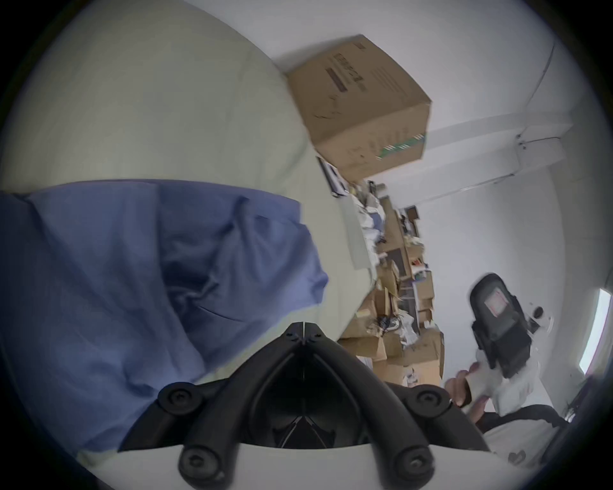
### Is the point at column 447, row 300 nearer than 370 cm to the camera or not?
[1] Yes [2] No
[1]

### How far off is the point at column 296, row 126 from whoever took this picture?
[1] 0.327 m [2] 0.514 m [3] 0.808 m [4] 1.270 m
[2]

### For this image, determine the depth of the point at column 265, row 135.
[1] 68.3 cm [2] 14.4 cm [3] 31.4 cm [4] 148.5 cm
[3]

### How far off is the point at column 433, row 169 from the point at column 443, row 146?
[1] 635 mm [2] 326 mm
[1]

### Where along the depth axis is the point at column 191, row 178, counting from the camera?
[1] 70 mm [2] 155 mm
[2]

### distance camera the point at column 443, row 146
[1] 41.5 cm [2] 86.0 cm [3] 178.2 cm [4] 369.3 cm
[3]

